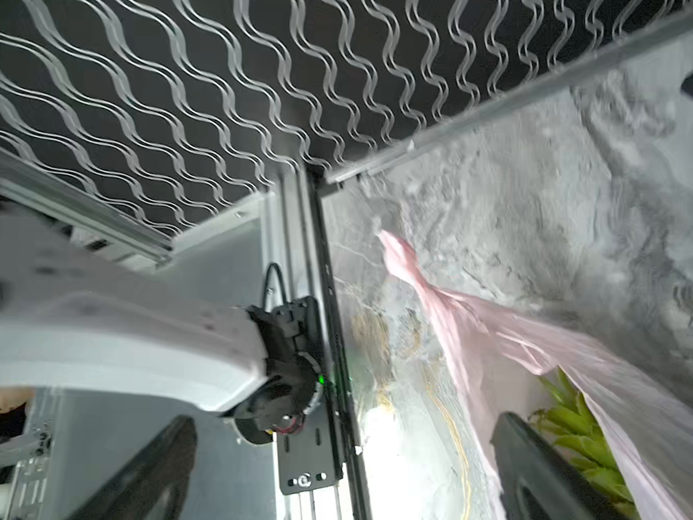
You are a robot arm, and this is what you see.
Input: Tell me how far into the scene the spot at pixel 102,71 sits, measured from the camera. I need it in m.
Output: About 0.356 m from the camera.
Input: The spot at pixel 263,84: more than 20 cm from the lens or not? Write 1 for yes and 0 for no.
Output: 1
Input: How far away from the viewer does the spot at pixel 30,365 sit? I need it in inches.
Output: The spot at pixel 30,365 sits about 6.8 in away.
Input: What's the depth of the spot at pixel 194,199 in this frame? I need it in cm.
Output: I'd estimate 54.5 cm.
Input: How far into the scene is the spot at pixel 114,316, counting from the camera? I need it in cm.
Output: 18.9 cm from the camera.
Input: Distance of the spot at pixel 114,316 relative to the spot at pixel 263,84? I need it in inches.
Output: Approximately 12.2 in.
